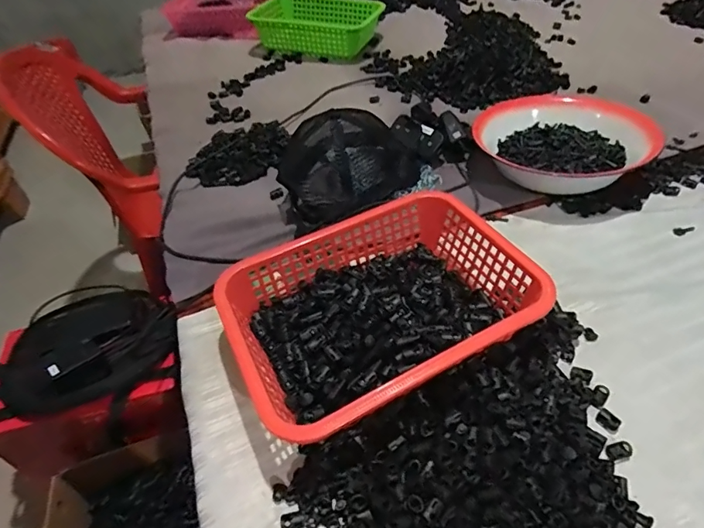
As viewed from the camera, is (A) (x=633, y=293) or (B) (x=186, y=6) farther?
(B) (x=186, y=6)

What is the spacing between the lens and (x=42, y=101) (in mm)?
936

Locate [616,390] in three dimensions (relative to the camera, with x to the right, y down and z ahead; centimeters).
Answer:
(26.2, 12.5, 45.3)

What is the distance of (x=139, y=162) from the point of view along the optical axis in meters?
1.338

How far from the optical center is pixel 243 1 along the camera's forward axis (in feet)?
4.187

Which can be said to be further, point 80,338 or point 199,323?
point 80,338

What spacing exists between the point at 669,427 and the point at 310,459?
33.4 centimetres

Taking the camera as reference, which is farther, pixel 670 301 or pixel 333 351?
pixel 670 301

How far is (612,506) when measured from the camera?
369mm

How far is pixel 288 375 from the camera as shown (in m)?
0.456

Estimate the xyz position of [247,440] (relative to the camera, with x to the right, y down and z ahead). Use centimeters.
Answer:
(-10.0, 16.9, 43.8)

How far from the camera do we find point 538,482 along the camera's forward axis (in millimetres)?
366

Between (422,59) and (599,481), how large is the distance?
36.25 inches

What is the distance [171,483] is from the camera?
2.552 feet

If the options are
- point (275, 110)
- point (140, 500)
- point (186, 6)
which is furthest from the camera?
point (186, 6)

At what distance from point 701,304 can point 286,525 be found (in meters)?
0.509

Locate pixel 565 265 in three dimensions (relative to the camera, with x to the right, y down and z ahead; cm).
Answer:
(26.7, 0.2, 57.3)

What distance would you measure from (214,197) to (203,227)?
0.059 metres

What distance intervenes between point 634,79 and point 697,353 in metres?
0.693

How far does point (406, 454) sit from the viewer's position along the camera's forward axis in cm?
39.4

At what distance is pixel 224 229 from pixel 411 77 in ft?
1.858

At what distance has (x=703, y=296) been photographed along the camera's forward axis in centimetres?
53.6

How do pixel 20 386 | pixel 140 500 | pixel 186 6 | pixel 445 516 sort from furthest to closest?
pixel 186 6 > pixel 140 500 > pixel 20 386 > pixel 445 516
